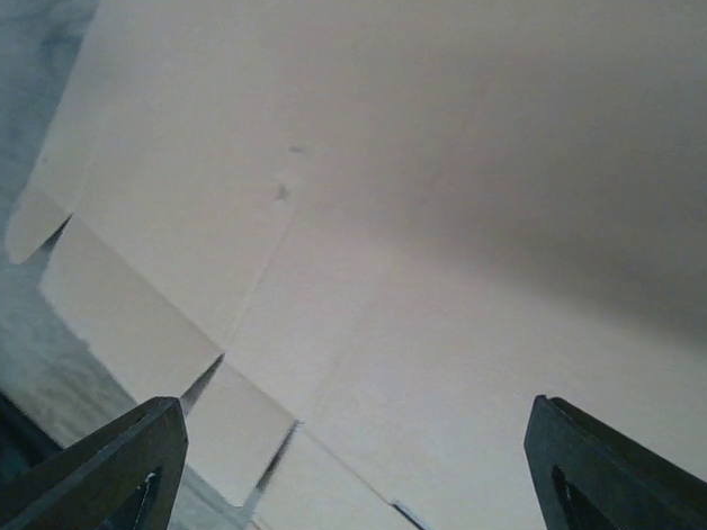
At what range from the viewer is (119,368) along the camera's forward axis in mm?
295

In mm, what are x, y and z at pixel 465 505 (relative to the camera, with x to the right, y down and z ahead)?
(50, 107, 193)

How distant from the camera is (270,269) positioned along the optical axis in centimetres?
24.5

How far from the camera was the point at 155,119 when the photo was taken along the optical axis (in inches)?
11.47

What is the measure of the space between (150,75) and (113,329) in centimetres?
17.6

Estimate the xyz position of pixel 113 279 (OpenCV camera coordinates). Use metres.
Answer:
(-0.168, 0.010, 0.303)

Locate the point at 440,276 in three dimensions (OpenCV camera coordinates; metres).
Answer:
(0.040, 0.005, 0.203)

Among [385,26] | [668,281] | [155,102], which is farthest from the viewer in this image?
[155,102]

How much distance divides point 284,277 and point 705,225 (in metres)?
0.19

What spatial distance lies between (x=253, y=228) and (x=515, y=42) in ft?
0.53

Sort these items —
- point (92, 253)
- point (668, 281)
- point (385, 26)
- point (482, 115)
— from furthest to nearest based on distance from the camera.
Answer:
1. point (92, 253)
2. point (385, 26)
3. point (482, 115)
4. point (668, 281)

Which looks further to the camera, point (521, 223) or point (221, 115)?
point (221, 115)

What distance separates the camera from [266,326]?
0.802ft

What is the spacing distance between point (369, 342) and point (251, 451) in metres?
0.10

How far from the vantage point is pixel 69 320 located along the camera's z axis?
12.70 inches

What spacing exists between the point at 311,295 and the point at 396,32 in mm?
141

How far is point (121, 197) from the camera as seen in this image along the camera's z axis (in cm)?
30.3

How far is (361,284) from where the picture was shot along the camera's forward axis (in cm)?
22.1

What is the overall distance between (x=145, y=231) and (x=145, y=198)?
2.2 cm

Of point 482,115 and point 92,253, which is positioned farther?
point 92,253

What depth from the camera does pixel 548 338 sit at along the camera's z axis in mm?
182

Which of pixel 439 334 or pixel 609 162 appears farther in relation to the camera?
pixel 439 334

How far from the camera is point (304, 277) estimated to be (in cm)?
23.5
